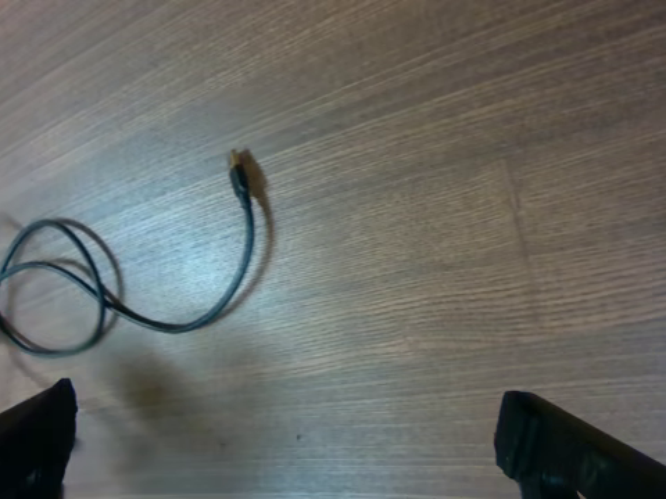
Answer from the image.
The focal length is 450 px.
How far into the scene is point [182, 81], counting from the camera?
~318 millimetres
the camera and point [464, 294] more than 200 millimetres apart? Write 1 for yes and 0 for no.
1
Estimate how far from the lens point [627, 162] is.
~240 millimetres
